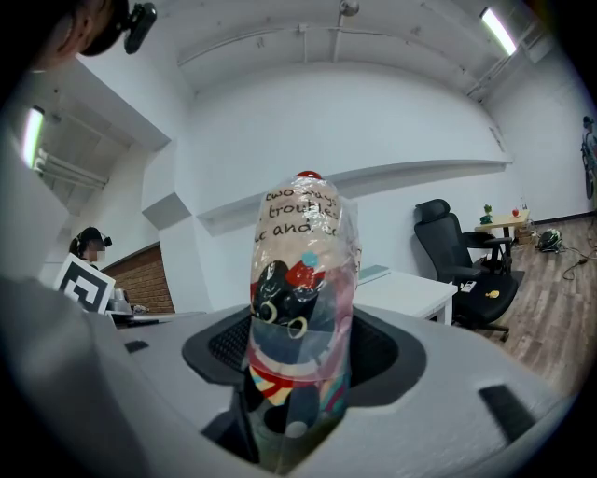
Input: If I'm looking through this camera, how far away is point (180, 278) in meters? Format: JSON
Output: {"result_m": 0.826}
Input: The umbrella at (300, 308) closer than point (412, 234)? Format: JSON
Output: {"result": true}
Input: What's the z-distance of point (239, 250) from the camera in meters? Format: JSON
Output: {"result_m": 1.018}
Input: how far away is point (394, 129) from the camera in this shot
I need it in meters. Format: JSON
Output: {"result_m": 0.914}
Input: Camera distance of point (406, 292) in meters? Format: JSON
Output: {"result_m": 0.516}
